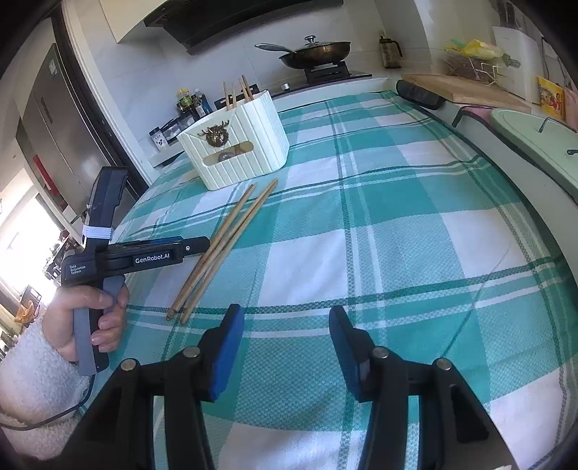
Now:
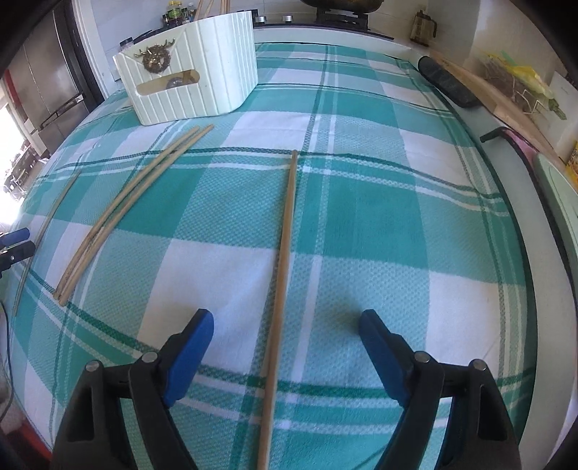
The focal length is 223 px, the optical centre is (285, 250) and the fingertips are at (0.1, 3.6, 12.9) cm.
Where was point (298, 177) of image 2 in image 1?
[343, 192]
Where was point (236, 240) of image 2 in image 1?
[317, 231]
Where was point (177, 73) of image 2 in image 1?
[233, 146]
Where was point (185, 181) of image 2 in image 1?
[269, 213]
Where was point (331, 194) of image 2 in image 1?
[365, 195]
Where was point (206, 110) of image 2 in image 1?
[262, 170]
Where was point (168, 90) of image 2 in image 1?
[229, 159]
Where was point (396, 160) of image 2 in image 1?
[399, 164]
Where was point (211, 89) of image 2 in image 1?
[264, 154]
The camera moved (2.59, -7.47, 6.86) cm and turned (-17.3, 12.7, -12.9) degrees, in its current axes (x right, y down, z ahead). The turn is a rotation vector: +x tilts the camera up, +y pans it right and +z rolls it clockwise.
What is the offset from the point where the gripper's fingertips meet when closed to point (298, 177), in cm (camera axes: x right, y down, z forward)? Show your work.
Match in image 1: (343, 192)
Lens distortion: small
Without the rotation = (343, 192) rotated by (17.3, -12.7, 12.9) degrees = (317, 127)
Disparity in y = 127 - 177 = -50 px
Pixels from centre = 127 - 250 = -123 px
Depth = (focal length · move down - pixels from centre · move ahead) / disparity = (223 · (-7.47) - (-123) · 6.86) / (-50) = (-1665.81 - (-843.78)) / (-50) = -822.03 / (-50) = 16.4 cm
Right of the camera ≈ 1.0 cm
Down from the camera ≈ -5.6 cm
From the fingertips = (right, down, depth) - fingertips = (1.0, -5.6, 16.4) - (0.1, 3.6, 12.9) = (0.9, -9.2, 3.5) cm
Would the fingertips close on that exact spot? no
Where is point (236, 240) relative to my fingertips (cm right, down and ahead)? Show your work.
Match in image 1: (317, 231)
Lens distortion: small
Without the rotation = (317, 231) rotated by (17.3, -12.7, 12.9) degrees = (279, 163)
Disparity in y = 163 - 240 = -77 px
Pixels from centre = 163 - 250 = -87 px
Depth = (focal length · move down - pixels from centre · move ahead) / disparity = (223 · (-7.47) - (-87) · 6.86) / (-77) = (-1665.81 - (-596.82)) / (-77) = -1068.99 / (-77) = 13.9 cm
Right of the camera = (x - centre x) · depth / focal length = (236 - 285) · 13.9 / 223 = -3.1 cm
Down from the camera = (y - centre y) · depth / focal length = (240 - 250) · 13.9 / 223 = -0.6 cm
From the fingertips = (right, down, depth) - fingertips = (-3.1, -0.6, 13.9) - (0.1, 3.6, 12.9) = (-3.2, -4.2, 1.0) cm
Would the fingertips close on that exact spot? no
